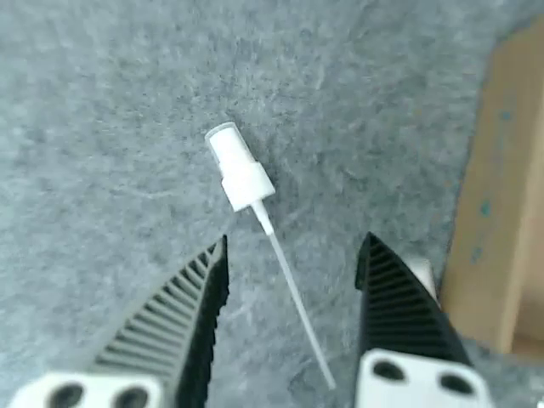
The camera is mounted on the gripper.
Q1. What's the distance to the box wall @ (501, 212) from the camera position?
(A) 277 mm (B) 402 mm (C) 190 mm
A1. (C)

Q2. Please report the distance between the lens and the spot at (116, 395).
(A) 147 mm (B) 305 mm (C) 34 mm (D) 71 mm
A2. (D)

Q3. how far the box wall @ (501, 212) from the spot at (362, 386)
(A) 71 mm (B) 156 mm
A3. (B)

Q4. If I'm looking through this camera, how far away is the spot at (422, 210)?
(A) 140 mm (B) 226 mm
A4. (B)

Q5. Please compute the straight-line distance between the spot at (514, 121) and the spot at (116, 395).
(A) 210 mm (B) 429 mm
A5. (A)

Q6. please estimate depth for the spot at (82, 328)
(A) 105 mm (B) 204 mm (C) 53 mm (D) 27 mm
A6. (B)

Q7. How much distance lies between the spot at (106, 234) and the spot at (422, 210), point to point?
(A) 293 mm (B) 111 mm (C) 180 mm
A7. (C)

